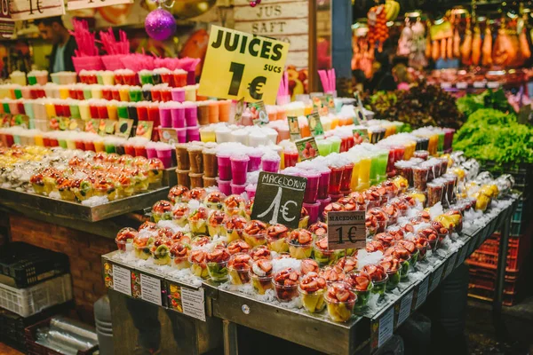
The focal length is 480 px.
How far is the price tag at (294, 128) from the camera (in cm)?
350.4
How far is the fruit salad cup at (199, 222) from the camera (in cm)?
256.1
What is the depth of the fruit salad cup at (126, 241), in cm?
253.9
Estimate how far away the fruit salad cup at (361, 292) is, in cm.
186.6
